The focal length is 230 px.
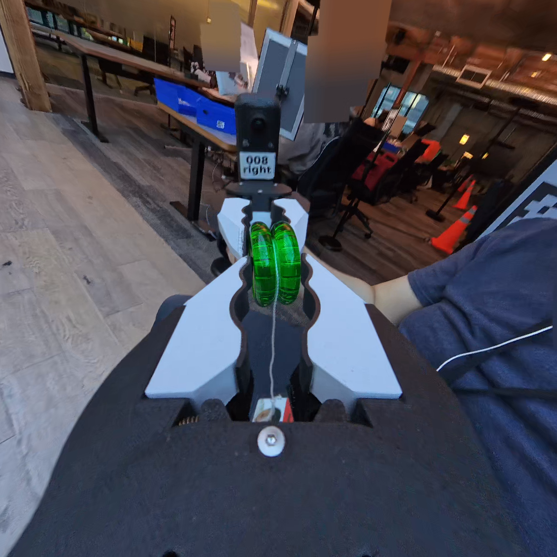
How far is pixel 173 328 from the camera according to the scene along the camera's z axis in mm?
83

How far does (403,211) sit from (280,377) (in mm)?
4696

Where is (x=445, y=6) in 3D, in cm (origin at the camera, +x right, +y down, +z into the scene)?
(253.4, -413.1, 355.4)

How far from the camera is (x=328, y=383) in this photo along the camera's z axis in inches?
2.64

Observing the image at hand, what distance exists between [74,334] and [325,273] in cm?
120.6

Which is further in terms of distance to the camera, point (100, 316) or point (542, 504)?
point (100, 316)

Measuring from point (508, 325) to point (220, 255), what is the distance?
60.60 inches

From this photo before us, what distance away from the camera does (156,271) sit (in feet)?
4.360

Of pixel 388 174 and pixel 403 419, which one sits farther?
pixel 388 174

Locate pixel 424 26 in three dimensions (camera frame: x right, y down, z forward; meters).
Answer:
(2.350, -4.041, 3.753)

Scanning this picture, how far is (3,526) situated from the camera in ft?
1.855

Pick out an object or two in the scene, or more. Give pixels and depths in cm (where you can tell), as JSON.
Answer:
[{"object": "thin white string", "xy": [272, 346]}, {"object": "wood-plank floor", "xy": [75, 241], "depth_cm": 130.4}, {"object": "green yoyo", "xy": [275, 262], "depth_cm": 14.1}]

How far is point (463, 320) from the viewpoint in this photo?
0.285 m

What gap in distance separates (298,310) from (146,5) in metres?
5.181

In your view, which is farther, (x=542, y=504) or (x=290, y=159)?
(x=290, y=159)

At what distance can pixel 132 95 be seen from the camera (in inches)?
174.07

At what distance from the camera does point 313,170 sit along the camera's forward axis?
1399 mm

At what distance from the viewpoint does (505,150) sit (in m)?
4.869
